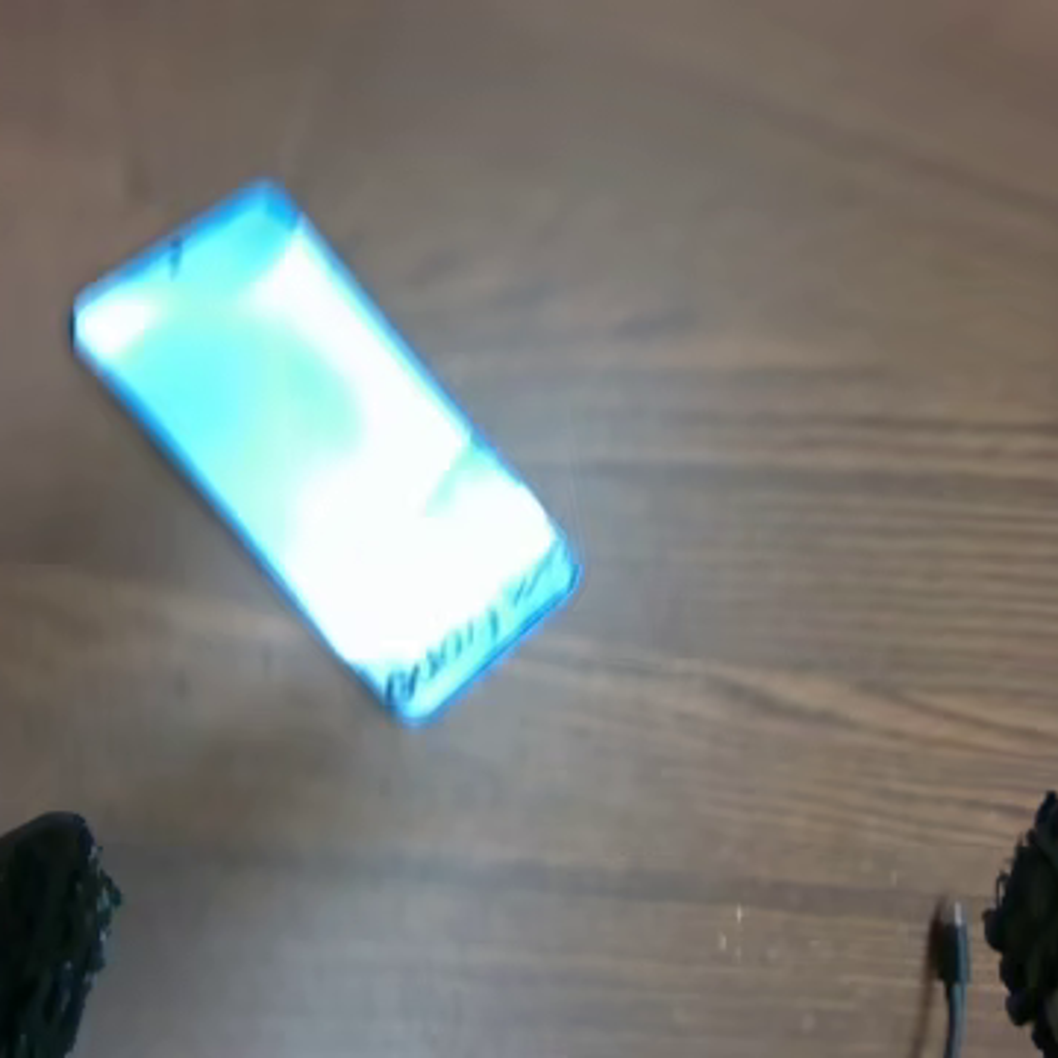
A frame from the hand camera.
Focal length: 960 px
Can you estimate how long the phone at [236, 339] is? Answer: 16 cm
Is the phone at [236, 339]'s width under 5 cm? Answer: no
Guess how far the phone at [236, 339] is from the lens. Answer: 28 cm
